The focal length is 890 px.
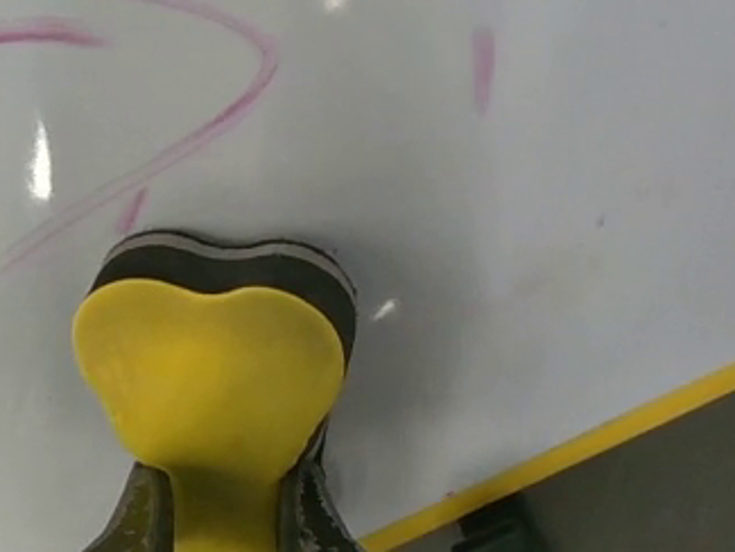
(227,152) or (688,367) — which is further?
(688,367)

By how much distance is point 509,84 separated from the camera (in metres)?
0.14

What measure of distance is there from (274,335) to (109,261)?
27 millimetres

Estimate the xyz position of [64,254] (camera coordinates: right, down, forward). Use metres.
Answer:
(-0.048, -0.004, 0.137)

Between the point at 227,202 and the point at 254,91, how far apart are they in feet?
0.06

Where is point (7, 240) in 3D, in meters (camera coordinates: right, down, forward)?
(-0.056, -0.006, 0.134)

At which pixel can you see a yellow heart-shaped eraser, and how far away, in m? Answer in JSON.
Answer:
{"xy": [209, 369], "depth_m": 0.124}

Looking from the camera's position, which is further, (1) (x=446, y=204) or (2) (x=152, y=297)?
(1) (x=446, y=204)

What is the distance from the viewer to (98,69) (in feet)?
0.41

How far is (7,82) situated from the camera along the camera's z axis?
12.3 centimetres

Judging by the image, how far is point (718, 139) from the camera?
147 millimetres

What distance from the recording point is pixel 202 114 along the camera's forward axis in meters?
0.13

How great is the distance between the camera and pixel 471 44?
0.439 ft

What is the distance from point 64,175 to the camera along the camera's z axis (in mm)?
131

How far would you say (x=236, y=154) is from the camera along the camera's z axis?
0.13 m

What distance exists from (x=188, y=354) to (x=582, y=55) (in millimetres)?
72

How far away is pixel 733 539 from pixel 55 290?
0.475 feet
